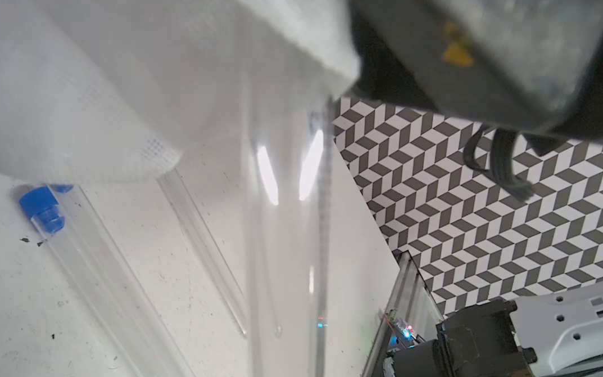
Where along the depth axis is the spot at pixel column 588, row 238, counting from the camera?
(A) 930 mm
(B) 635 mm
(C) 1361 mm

(B)

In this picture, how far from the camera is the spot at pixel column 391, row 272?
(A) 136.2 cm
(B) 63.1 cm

(B)

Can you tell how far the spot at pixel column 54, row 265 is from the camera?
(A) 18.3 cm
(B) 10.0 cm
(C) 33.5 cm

(A)

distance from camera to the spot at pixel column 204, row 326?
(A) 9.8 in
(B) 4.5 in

(A)

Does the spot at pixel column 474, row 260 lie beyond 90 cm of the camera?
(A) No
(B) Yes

(A)

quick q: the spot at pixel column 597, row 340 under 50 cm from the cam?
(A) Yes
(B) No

(A)

